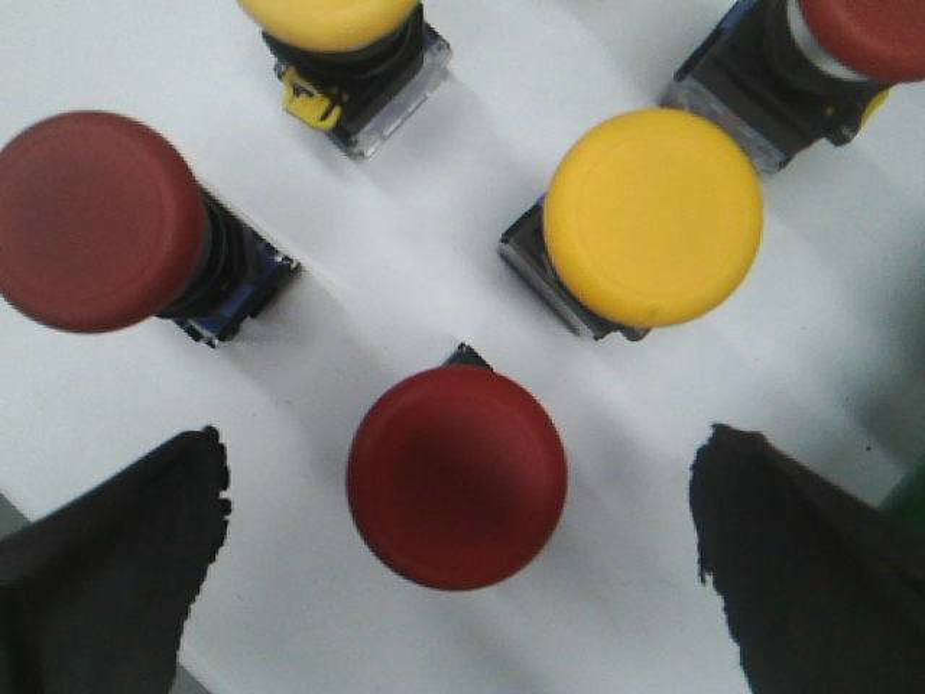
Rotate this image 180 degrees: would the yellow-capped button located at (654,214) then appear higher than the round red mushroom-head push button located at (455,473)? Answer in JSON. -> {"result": "no"}
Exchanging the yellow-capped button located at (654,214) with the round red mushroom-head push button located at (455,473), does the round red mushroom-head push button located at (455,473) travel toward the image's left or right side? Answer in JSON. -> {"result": "right"}
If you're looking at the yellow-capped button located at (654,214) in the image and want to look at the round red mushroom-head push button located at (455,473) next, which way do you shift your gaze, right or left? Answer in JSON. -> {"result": "left"}
